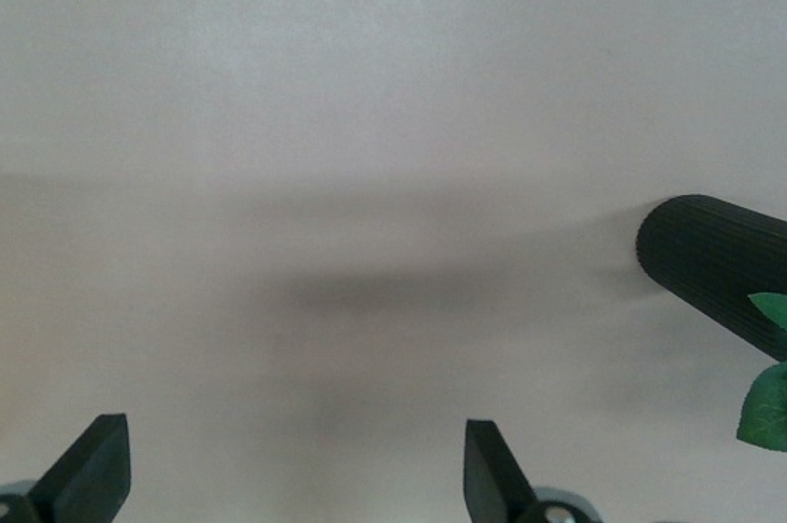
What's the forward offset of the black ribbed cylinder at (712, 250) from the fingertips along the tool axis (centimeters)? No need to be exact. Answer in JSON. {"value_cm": 28}
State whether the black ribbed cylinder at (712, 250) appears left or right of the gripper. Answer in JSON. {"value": "right"}
